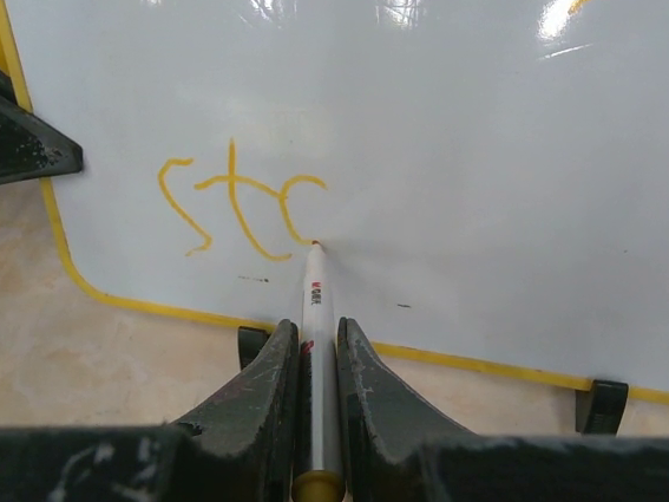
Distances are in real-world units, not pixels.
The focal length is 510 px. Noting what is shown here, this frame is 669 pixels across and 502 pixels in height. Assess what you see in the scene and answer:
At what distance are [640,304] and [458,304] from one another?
69 millimetres

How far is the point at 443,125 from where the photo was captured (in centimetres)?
18.6

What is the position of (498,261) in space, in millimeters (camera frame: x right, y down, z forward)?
(66, 4, 204)

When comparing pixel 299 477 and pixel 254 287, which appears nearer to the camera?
pixel 299 477

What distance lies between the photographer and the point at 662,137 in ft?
0.55

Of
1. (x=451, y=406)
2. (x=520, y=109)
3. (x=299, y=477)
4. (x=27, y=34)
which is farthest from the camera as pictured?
(x=451, y=406)

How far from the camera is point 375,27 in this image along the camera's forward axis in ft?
0.58

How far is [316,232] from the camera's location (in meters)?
0.22

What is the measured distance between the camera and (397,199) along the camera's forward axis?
0.667ft

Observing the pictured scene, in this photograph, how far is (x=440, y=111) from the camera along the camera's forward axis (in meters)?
0.18

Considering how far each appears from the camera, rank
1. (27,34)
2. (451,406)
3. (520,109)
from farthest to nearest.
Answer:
1. (451,406)
2. (27,34)
3. (520,109)

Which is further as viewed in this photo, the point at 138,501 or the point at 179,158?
the point at 179,158

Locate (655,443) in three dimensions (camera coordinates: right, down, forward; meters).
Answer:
(0.022, 0.013, 0.034)

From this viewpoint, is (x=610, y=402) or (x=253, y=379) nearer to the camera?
(x=253, y=379)

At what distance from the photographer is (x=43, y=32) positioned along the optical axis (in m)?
0.21

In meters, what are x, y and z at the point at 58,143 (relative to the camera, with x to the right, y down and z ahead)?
(-0.122, -0.047, 0.225)

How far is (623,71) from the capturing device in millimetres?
163

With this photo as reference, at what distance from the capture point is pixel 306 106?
0.642ft

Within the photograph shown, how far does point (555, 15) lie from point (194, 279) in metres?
0.18

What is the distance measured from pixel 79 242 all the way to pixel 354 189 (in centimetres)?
14.5

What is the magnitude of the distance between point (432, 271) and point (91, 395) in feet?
0.63

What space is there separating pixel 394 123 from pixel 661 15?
89mm
